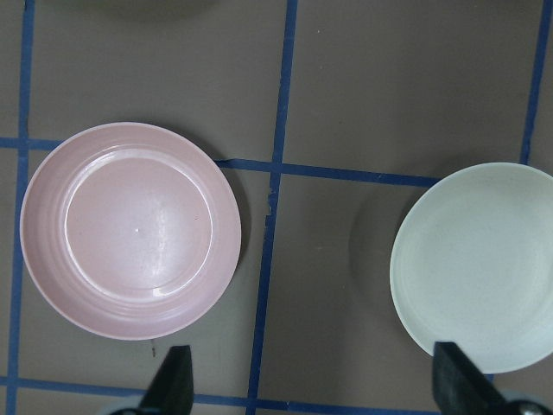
point (525, 393) camera range:
0.419m.
point (122, 33) depth value:
0.374m.
point (247, 143) to point (347, 150) dist:
0.098m.
camera-to-point (347, 150) distance:
0.390m.
estimated depth of point (247, 143):
0.388m.
